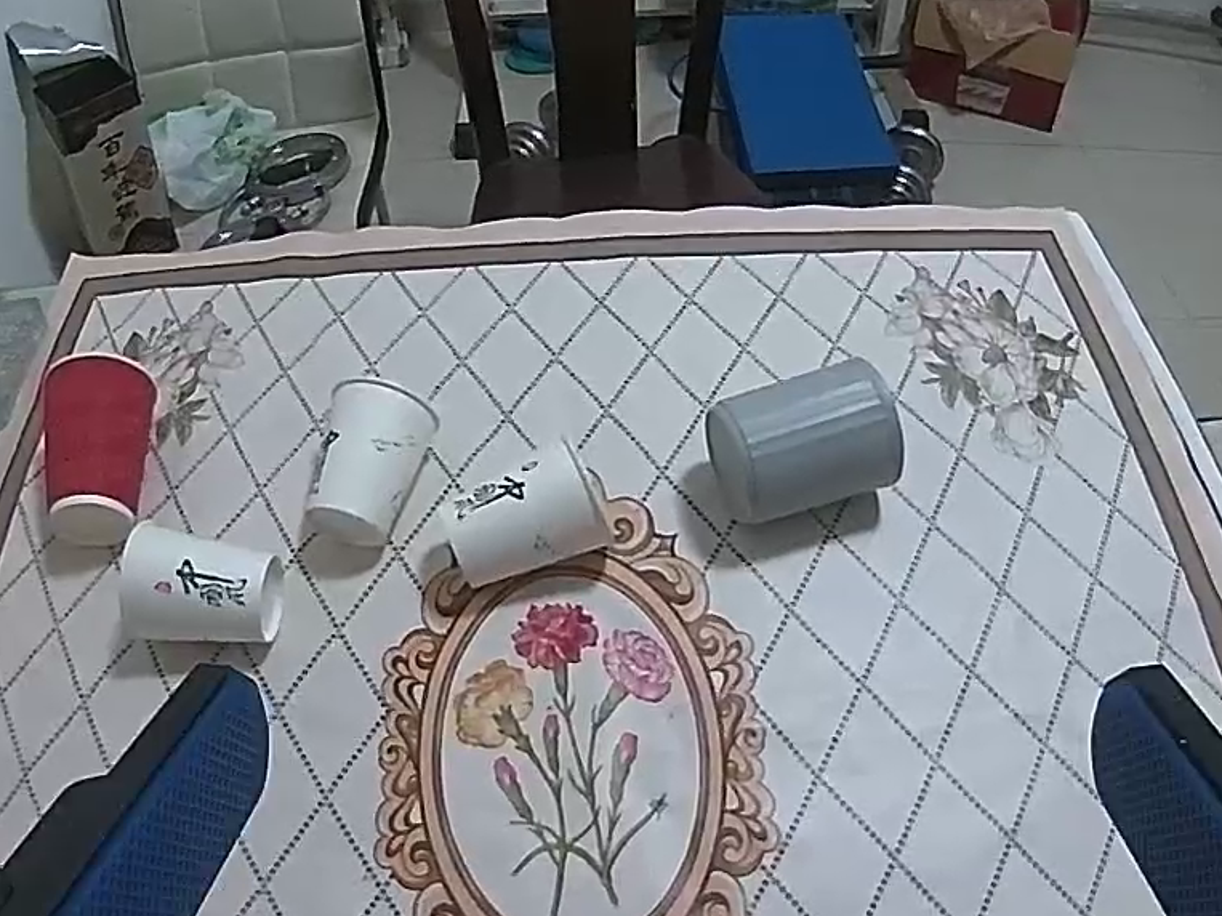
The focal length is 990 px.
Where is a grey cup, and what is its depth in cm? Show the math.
Location: (816, 439)
Opposite edges: (787, 380), (824, 504)
Apparent size = √((824 − 787)² + (504 − 380)²) = 129 px
Actual size ≈ 7.8 cm
Distance = focal length × actual size ÷ apparent size = 990 × 7.8 ÷ 129 = 59.9 cm
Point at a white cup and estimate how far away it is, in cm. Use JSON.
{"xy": [184, 585], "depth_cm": 50.8}
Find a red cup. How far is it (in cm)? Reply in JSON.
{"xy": [95, 389], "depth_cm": 58.7}
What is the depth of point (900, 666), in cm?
55.8
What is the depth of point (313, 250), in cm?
77.9
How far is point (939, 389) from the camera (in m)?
0.699
